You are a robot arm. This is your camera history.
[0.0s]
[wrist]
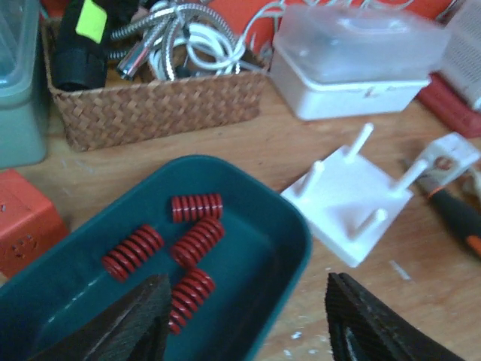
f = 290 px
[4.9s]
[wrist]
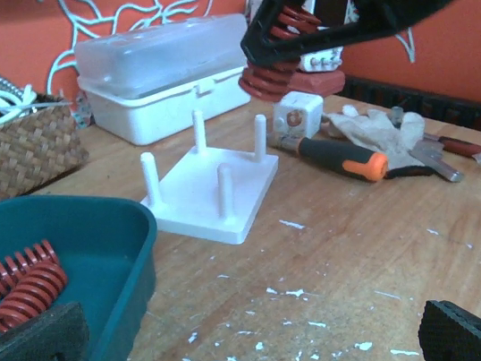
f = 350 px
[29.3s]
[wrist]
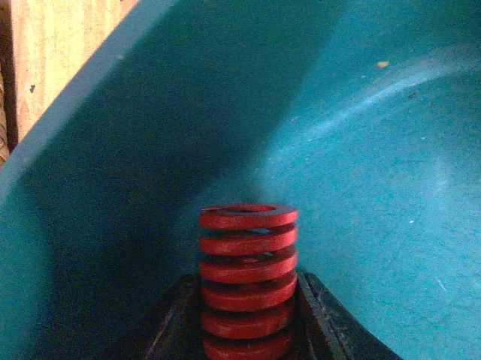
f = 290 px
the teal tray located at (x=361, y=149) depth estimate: 88 millimeters
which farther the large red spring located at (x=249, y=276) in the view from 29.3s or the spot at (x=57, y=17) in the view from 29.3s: the spot at (x=57, y=17) in the view from 29.3s
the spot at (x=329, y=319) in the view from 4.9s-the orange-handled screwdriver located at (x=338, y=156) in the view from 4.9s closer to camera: the spot at (x=329, y=319) in the view from 4.9s
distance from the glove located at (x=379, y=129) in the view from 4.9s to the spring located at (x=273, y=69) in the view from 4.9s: 365 millimeters
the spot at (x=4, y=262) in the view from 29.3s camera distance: 64 millimeters
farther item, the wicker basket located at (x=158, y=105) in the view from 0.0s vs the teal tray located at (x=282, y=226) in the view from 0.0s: the wicker basket
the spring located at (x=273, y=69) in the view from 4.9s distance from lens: 201 millimeters
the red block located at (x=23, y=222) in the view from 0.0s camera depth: 232 millimeters
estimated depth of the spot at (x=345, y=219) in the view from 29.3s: 91 millimeters
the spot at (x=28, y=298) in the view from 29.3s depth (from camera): 69 millimeters
